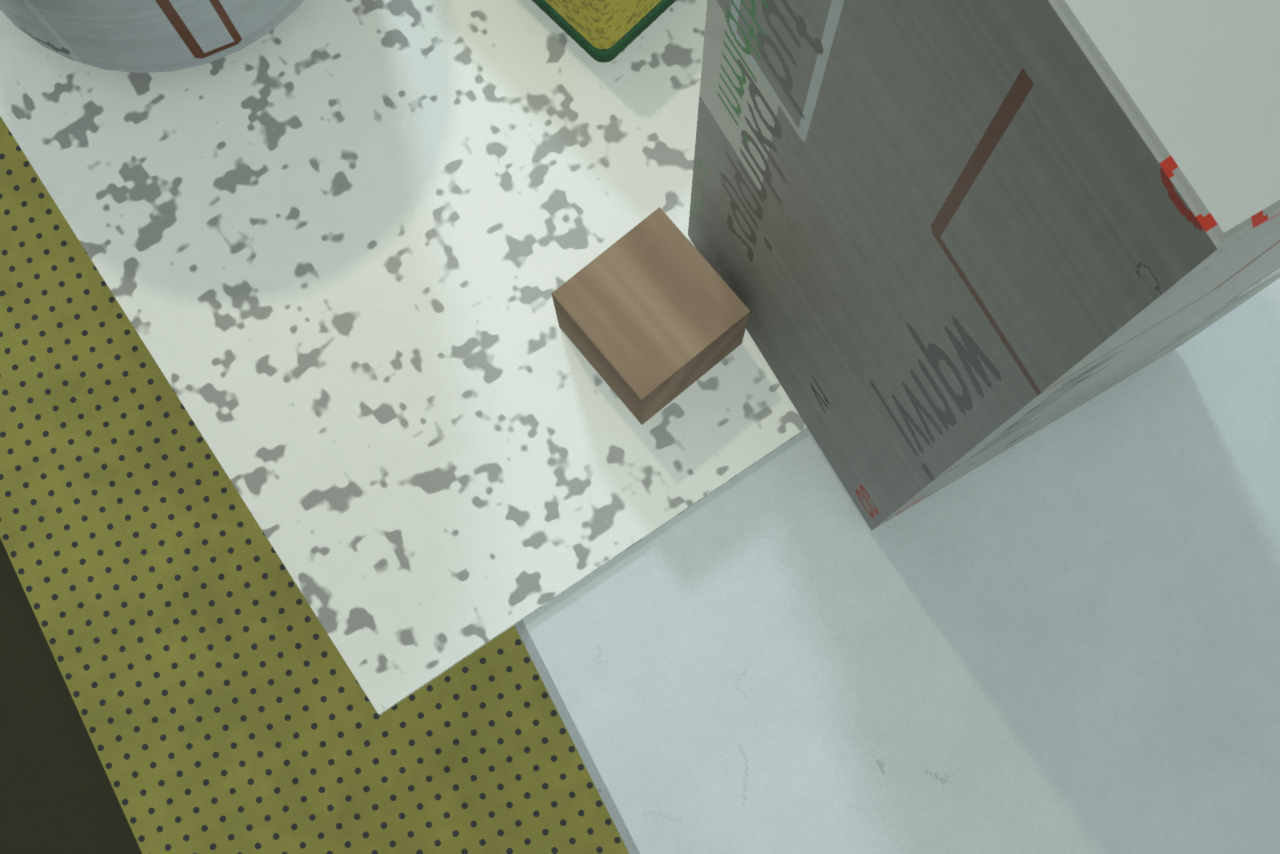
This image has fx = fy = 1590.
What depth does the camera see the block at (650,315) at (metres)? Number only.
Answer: 0.298
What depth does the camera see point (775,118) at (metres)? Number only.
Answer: 0.220
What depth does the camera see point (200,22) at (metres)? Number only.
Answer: 0.313
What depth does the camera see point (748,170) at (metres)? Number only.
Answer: 0.251
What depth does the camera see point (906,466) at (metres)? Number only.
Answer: 0.260
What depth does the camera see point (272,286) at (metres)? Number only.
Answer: 0.327
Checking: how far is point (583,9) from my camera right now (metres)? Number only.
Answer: 0.314
